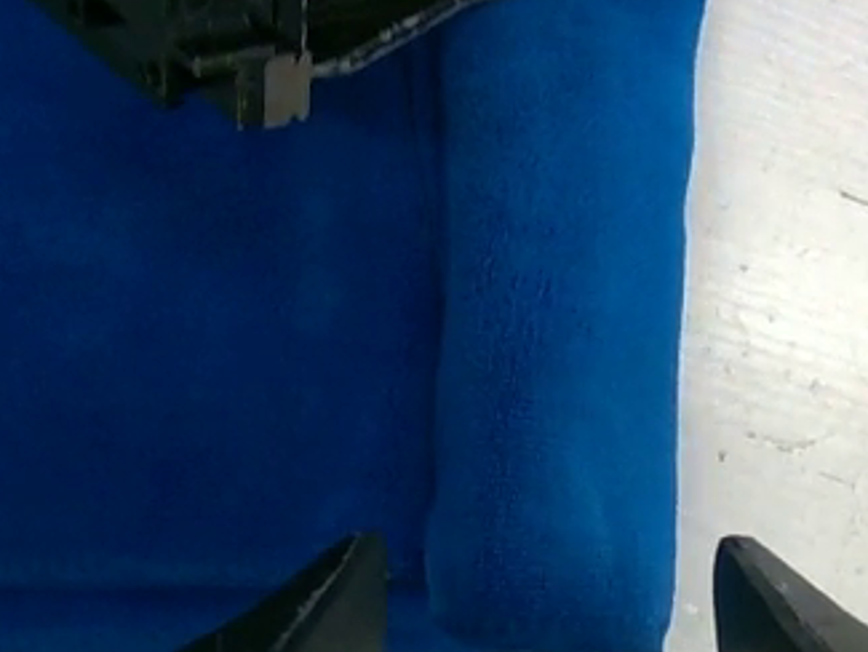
Q: Find the left/right offset of the blue towel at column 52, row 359 relative to the tips of the gripper. Tell me briefly.
A: Looks like 9.7 centimetres left.
Q: Along the direction of approach, how far does the blue towel lie ahead of the tips? Tell me briefly.
A: About 6.0 centimetres, forward only.
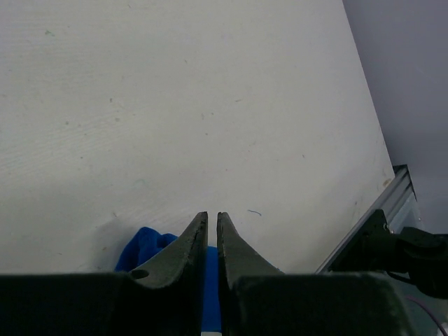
Q: Find the left/right offset of the blue towel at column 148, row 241 relative to the tips of the gripper. Tell me briefly.
A: Looks like 6.0 centimetres left.
Q: Along the direction of approach, how far does the blue towel lie ahead of the tips? Tell me briefly.
A: About 3.0 centimetres, forward only.
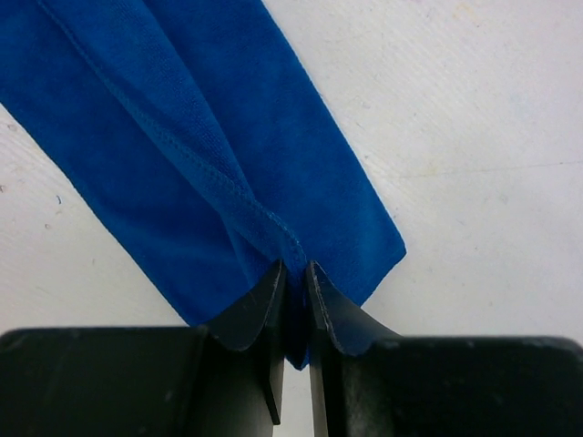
Q: Find the left/right offset of the blue towel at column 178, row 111 relative to the tips of the gripper. Tell me briefly.
A: Looks like 6.4 centimetres left.
Q: Along the direction of approach, how far does the blue towel lie ahead of the tips? Tell me briefly.
A: About 9.1 centimetres, forward only.
